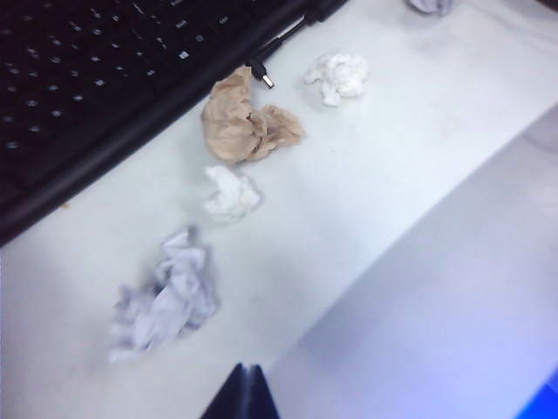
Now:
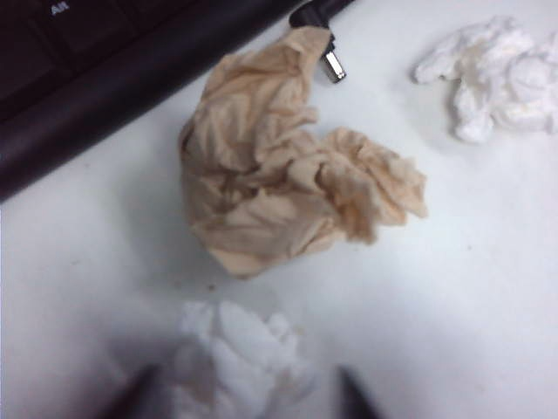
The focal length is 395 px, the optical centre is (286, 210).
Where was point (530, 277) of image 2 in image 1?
[361, 160]
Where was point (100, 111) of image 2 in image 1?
[169, 112]
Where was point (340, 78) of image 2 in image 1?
[271, 86]
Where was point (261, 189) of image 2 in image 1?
[229, 124]
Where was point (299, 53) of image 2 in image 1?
[241, 76]
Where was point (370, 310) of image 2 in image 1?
[288, 181]
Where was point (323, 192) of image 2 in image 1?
[251, 122]
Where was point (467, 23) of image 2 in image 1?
[332, 53]
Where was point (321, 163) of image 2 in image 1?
[250, 113]
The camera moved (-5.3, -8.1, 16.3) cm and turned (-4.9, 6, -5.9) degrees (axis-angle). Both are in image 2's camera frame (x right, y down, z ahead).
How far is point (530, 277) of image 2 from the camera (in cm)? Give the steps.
Same point in image 1: (361, 160)
Lens distortion: small
Corrected for the turn = (361, 160) rotated by (4.9, -6, 5.9) degrees = (326, 132)
Shift in x = 326 - 530 = -204 px
Pixels from centre = 326 - 286 = 40 px
Depth = (focal length * move right - pixels from centre * move ahead) / shift = (395 * (-5.3) - 40 * 16.3) / (-204) = (-2093.5 - 652) / (-204) = -2745.5 / (-204) = 13.5 cm
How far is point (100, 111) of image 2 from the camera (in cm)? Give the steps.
Same point in image 1: (169, 112)
Lens distortion: small
Corrected for the turn = (169, 112) rotated by (4.9, -6, 5.9) degrees = (132, 56)
Shift in y = 56 - 111 = -55 px
Pixels from centre = 56 - 210 = -154 px
Depth = (focal length * move down - pixels from centre * move ahead) / shift = (395 * (-8.1) - (-154) * 16.3) / (-55) = (-3199.5 - (-2510.2)) / (-55) = -689.3 / (-55) = 12.5 cm
